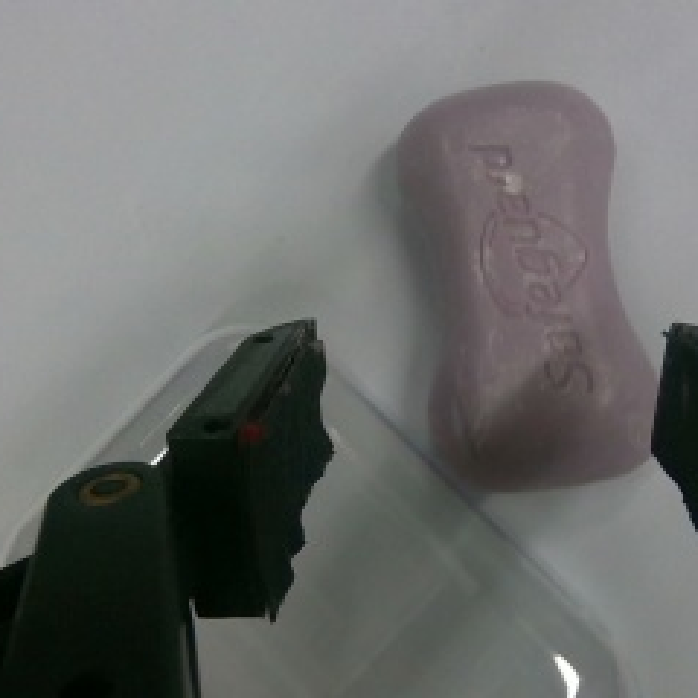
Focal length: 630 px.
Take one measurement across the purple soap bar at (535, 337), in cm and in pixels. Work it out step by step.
Actual size ≈ 9.0 cm
Endpoints: (503, 85), (554, 483)
Size in the image = √((554 - 503)² + (483 - 85)²) = 401 px
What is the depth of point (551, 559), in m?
0.15
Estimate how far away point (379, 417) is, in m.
0.16
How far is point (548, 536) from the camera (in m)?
0.15
